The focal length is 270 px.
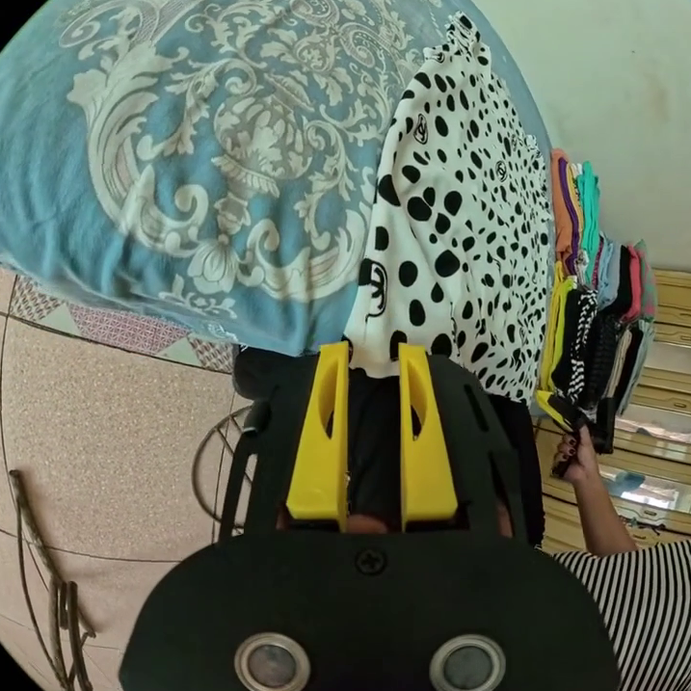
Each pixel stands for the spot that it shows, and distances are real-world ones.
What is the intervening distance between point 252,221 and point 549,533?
2443 millimetres

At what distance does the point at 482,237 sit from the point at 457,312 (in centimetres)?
17.3

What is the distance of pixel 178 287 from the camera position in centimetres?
19.1

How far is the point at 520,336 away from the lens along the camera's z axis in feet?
1.734

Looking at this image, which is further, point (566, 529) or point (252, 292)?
point (566, 529)

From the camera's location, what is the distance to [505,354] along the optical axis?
474 millimetres

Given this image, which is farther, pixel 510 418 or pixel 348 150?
pixel 510 418

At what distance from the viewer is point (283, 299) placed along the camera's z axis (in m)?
0.219

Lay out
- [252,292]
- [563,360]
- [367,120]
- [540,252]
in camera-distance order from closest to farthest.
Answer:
[252,292] → [367,120] → [540,252] → [563,360]

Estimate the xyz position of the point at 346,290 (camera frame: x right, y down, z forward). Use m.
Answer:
(0.000, -0.050, 0.243)

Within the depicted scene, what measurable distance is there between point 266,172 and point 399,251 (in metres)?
0.148

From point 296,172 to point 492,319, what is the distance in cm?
39.6

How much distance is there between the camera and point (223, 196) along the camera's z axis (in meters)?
0.167

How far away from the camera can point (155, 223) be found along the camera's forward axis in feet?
0.481

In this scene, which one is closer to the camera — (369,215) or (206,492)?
(369,215)

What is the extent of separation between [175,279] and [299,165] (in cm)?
13.8

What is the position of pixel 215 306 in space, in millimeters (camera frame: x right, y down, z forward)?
(-116, -34, 225)

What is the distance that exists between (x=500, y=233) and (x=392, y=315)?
0.361 m

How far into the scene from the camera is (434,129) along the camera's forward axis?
31.3 centimetres

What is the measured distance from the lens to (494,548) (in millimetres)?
43

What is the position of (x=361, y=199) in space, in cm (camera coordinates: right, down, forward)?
(1.4, -14.3, 24.5)

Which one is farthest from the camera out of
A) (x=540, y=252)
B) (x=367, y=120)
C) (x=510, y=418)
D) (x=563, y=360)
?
(x=563, y=360)

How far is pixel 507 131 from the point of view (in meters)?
0.483
